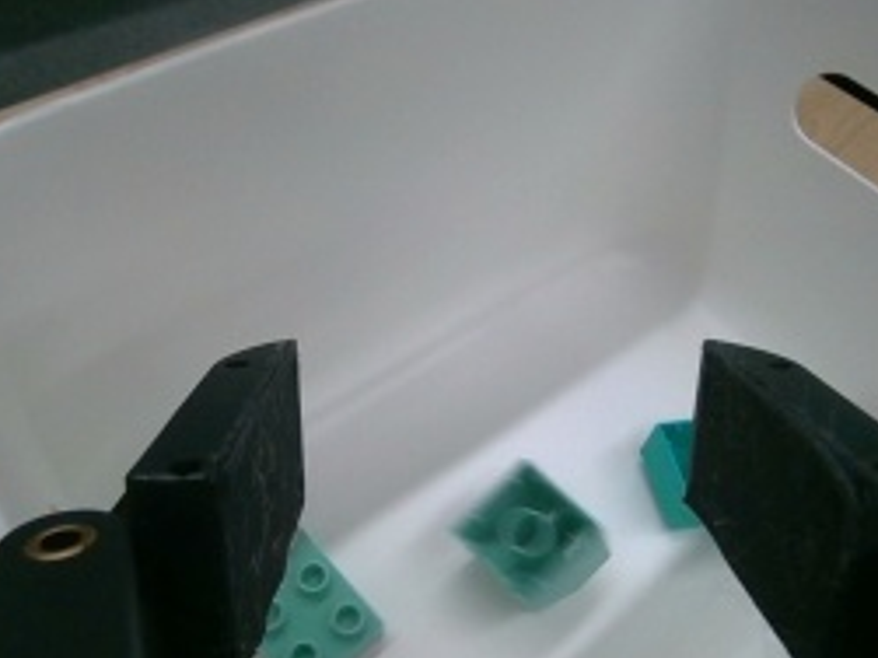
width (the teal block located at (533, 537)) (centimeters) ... 3.8
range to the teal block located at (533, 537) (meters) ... 0.231
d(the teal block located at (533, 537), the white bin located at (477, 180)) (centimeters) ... 11.3
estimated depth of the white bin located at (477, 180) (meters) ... 0.243
